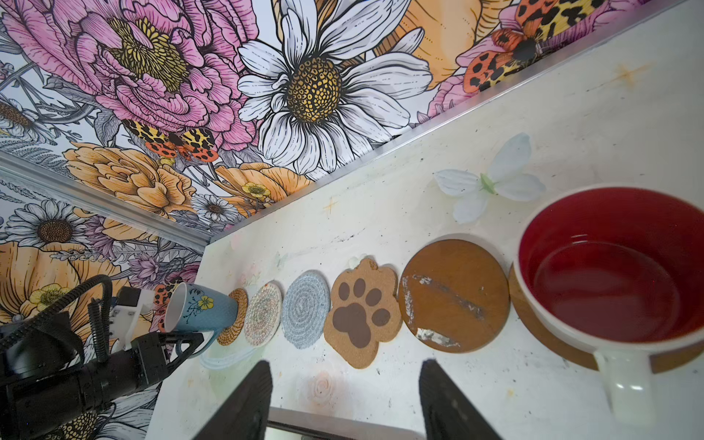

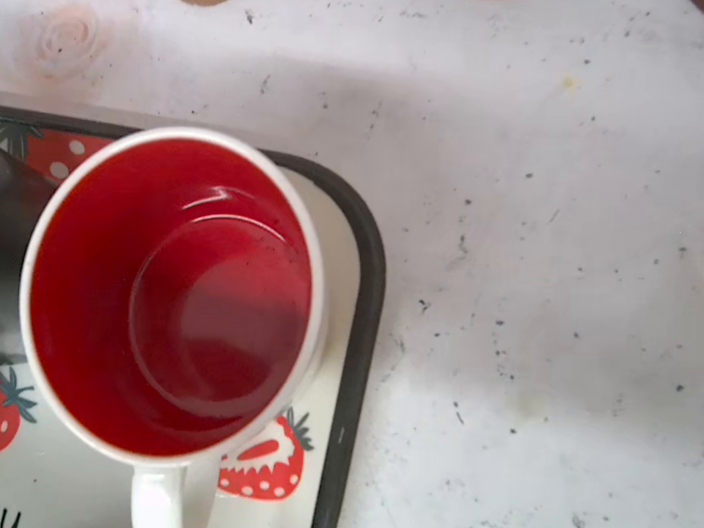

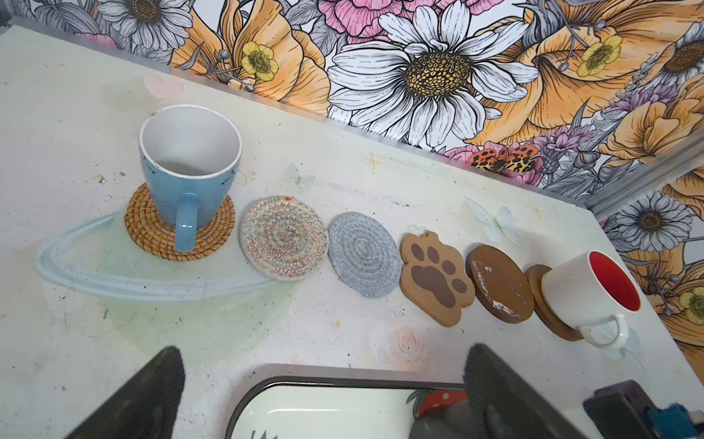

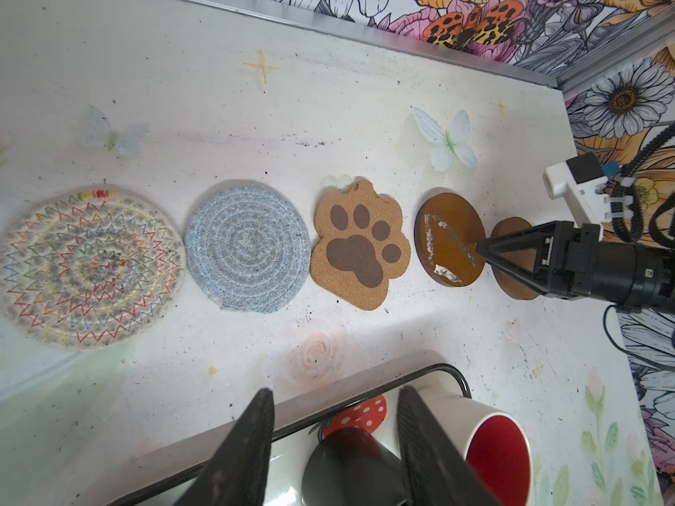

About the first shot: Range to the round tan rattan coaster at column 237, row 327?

48.6cm

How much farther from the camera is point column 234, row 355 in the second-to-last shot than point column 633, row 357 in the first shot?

17.2cm

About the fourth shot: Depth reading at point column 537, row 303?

41.5cm

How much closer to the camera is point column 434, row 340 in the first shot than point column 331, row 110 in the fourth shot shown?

6.4cm

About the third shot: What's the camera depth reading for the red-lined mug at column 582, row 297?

46.2cm

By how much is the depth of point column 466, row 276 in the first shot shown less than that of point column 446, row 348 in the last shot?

8.4cm

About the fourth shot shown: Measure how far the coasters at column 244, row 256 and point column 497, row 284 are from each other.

32.8cm

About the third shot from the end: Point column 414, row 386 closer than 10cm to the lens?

no

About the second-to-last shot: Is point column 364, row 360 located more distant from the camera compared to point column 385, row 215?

no

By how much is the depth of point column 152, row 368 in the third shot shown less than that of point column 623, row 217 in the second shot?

15.6cm

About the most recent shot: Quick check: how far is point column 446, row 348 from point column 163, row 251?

30.2cm

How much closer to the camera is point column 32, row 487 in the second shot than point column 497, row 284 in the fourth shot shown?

17.3cm

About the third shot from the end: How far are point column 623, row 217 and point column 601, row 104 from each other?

4.0cm

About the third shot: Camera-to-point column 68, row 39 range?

39.5cm

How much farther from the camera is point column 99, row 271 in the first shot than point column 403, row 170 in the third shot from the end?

38.0cm

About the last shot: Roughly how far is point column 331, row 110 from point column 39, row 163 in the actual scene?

24.8cm

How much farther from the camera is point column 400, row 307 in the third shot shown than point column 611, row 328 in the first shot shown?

22.5cm

